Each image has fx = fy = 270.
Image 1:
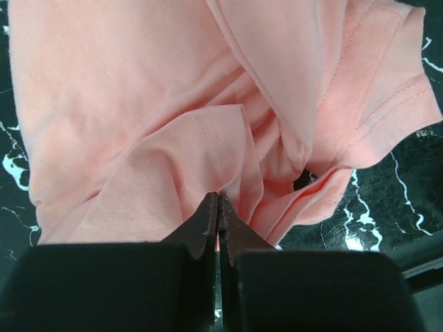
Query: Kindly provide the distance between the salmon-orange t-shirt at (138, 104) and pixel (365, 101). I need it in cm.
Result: About 12.2 cm.
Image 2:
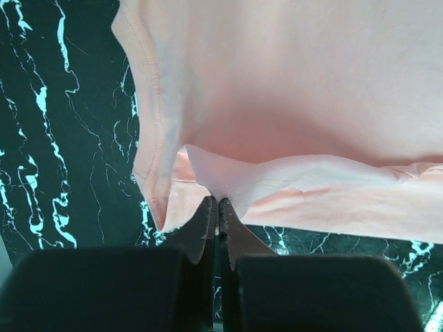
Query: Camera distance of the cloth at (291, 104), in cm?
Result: About 25.1 cm.
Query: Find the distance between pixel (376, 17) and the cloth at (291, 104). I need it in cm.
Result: About 9.3 cm.
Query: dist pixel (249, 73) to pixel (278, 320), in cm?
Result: About 24.0 cm.
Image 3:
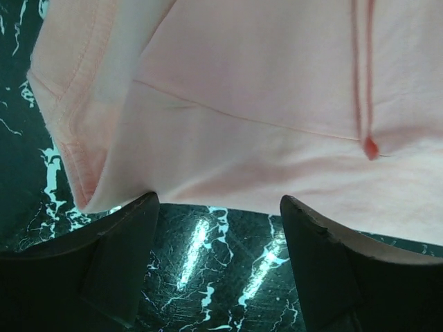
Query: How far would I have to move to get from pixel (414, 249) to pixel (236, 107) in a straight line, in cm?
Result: About 18.6 cm.
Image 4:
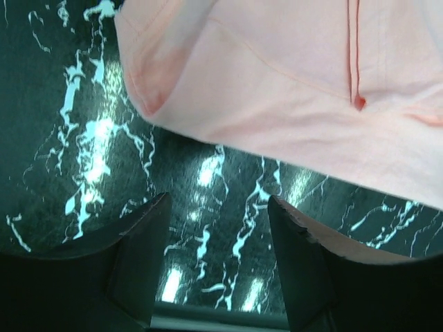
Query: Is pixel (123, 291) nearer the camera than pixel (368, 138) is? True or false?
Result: True.
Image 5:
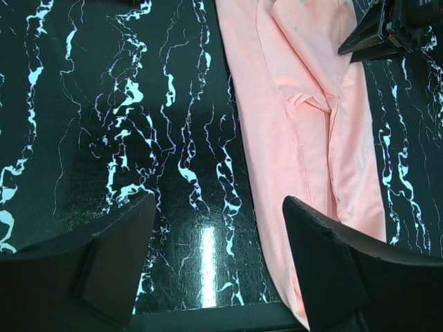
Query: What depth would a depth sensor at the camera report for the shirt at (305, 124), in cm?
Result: About 44.1 cm.
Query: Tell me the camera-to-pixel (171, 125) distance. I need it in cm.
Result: About 38.6 cm.
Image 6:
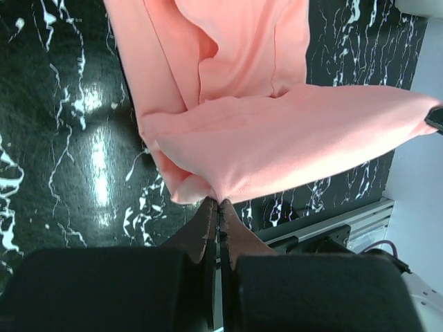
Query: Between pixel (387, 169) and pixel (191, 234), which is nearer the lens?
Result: Pixel (191, 234).
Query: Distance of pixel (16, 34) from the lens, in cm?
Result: About 20.6 cm.
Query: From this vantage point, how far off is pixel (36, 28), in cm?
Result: About 21.2 cm.
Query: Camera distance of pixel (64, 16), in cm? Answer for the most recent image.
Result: About 22.0 cm.
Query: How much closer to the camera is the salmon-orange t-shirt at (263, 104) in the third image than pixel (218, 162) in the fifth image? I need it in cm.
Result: 24.5 cm.
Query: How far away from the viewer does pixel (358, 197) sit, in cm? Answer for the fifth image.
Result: About 42.4 cm.
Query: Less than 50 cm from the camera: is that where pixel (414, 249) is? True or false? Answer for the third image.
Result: True.
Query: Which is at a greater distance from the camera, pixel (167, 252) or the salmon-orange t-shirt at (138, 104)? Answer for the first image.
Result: The salmon-orange t-shirt at (138, 104).
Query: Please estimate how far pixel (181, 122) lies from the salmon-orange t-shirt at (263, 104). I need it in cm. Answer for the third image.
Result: About 4.6 cm.
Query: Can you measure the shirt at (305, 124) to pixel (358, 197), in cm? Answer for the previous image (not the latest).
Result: About 14.2 cm.
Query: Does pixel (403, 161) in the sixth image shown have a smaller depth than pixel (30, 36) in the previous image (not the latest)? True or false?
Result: False.
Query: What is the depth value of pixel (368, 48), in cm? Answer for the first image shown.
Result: About 12.6 cm.
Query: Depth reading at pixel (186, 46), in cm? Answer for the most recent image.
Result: About 27.3 cm.
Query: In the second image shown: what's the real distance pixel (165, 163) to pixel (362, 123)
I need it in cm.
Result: About 19.9 cm.
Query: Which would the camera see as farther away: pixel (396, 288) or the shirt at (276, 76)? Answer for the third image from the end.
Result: The shirt at (276, 76).
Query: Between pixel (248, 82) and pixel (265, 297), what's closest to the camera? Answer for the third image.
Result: Pixel (248, 82).
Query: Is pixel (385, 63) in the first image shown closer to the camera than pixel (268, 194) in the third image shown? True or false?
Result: True.
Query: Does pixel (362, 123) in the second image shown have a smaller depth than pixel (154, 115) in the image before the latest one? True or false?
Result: True.
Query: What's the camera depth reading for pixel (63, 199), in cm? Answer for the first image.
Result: About 17.7 cm.
